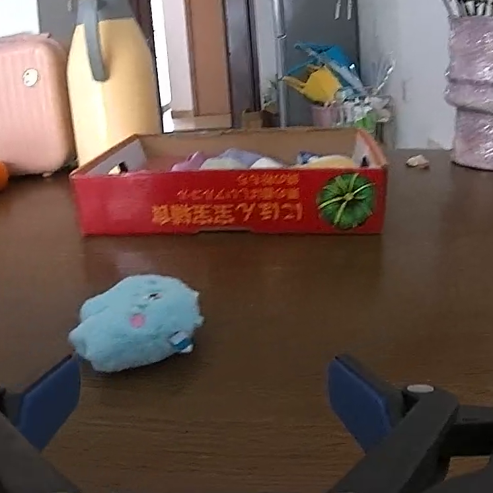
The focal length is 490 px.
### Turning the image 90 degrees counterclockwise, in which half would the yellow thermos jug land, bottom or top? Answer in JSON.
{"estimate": "bottom"}

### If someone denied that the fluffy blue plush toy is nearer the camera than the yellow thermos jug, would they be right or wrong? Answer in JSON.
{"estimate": "wrong"}

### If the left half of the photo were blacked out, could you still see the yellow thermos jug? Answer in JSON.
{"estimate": "no"}

